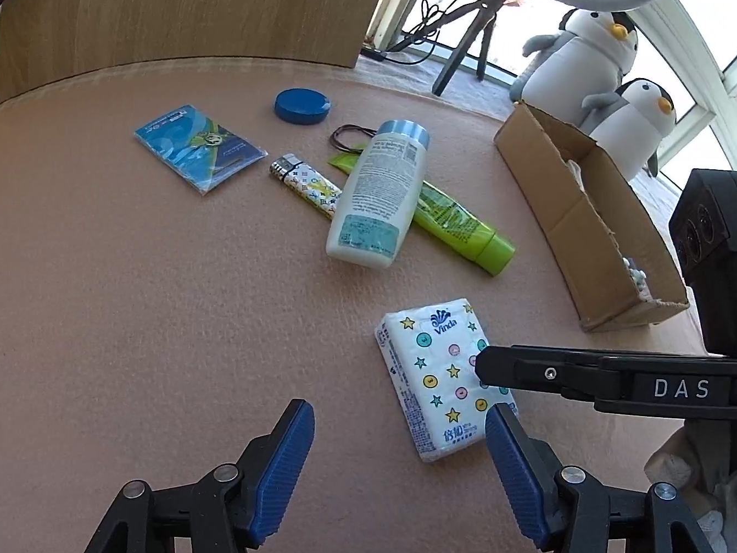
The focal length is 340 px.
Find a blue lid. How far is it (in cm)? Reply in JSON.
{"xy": [302, 105], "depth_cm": 24.1}
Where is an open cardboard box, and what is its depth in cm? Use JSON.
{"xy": [591, 216], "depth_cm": 24.1}
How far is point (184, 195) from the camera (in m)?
0.176
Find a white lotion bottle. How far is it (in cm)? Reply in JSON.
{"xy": [379, 194], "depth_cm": 18.6}
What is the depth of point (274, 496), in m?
0.071
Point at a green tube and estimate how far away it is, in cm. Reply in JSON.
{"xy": [459, 222], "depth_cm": 23.1}
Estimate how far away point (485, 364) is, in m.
0.155
